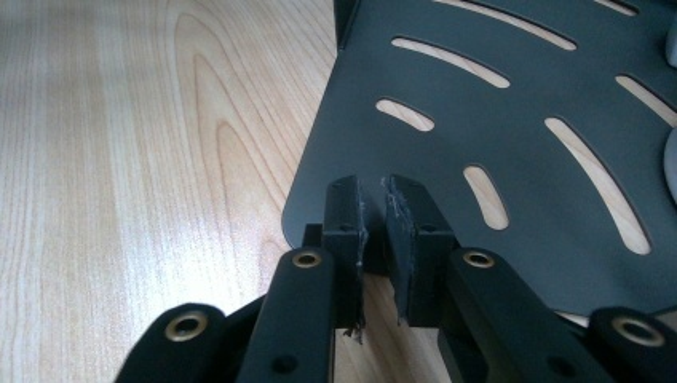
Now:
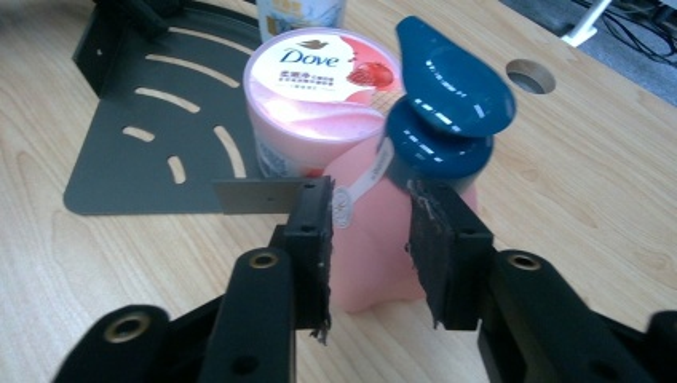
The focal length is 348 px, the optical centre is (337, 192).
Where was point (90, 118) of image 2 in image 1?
[324, 80]
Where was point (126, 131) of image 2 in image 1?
[383, 107]
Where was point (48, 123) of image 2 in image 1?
[263, 81]
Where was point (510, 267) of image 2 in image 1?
on the gripper
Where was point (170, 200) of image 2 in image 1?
hidden
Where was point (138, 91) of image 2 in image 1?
[396, 44]
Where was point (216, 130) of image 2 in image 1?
[549, 125]
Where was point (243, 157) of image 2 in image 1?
[624, 191]
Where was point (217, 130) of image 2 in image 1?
[553, 126]
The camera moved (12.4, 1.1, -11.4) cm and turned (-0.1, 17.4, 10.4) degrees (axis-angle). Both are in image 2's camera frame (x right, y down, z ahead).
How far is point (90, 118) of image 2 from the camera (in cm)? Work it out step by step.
Same point in image 1: (324, 80)
Lens distortion: small
Corrected for the turn = (324, 80) rotated by (0.1, -17.4, -10.4) degrees = (192, 86)
Parallax in x = 192 − 90 = 102 px
Pixels from centre = 192 − 337 = -145 px
Depth = (focal length × move right − pixels from centre × move ahead) / parallax = (348 × 12.4 − (-145) × (-11.4)) / 102 = (4315.2 − 1653) / 102 = 2662.2 / 102 = 26.1 cm
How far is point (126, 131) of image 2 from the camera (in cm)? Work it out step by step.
Same point in image 1: (383, 107)
Lens distortion: small
Corrected for the turn = (383, 107) rotated by (0.1, -17.4, -10.4) degrees = (260, 108)
Parallax in x = 260 − 126 = 134 px
Pixels from centre = 260 − 337 = -77 px
Depth = (focal length × move right − pixels from centre × move ahead) / parallax = (348 × 12.4 − (-77) × (-11.4)) / 134 = (4315.2 − 877.8) / 134 = 3437.4 / 134 = 25.7 cm
